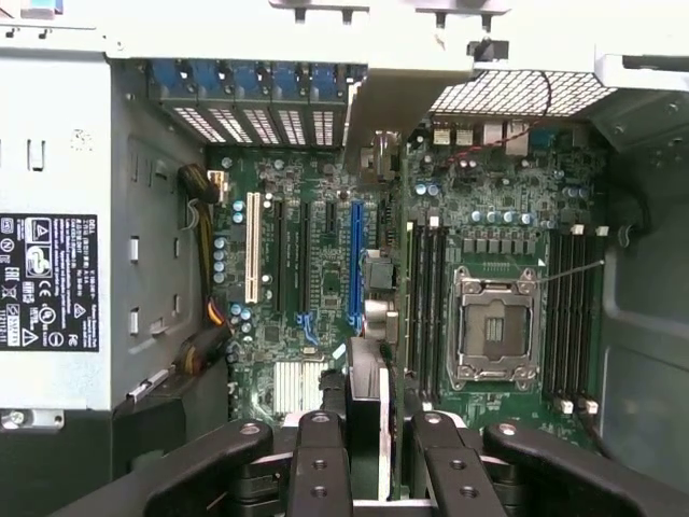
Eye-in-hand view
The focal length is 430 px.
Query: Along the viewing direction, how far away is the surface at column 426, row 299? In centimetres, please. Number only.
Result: 34.3
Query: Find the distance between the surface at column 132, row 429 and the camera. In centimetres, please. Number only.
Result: 20.6
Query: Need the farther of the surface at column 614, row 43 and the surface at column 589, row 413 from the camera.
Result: surface at column 589, row 413
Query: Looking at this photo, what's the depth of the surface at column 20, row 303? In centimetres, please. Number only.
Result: 19.5
